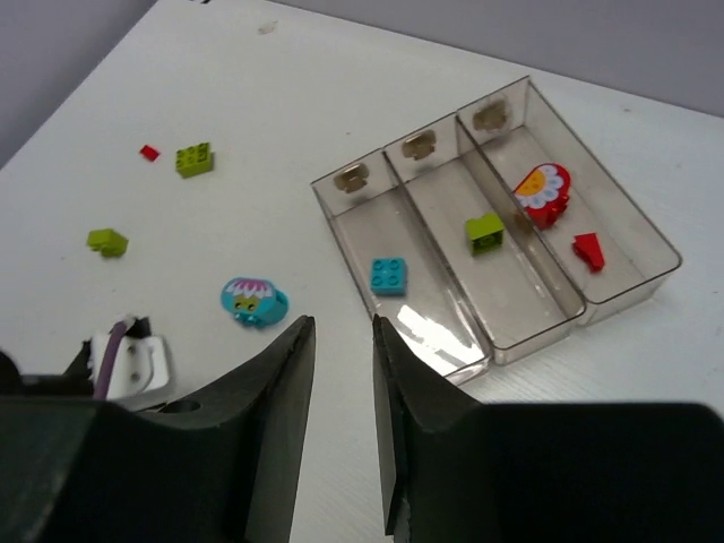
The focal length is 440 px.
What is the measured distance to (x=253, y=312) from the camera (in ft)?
1.443

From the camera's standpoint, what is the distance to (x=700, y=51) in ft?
1.303

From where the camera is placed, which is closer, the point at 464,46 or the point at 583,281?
the point at 583,281

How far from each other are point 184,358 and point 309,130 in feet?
1.021

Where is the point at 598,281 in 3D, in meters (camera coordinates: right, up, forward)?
(0.214, -0.003, 0.398)

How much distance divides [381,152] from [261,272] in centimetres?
18.5

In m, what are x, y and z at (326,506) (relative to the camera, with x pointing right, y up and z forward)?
(-0.031, -0.197, 0.381)

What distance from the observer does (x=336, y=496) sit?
38.2 centimetres

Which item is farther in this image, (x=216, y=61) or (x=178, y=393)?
(x=216, y=61)

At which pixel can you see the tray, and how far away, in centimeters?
(611, 183), 37.1 centimeters

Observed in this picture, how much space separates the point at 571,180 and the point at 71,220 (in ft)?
2.077

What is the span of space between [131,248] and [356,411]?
0.361 meters

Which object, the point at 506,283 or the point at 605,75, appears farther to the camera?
the point at 605,75

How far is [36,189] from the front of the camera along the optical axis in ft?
2.144

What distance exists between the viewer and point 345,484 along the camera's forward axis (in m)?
0.384

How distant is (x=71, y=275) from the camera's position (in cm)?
56.6

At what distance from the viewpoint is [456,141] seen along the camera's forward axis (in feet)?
1.535

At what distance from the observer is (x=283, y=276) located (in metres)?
0.485
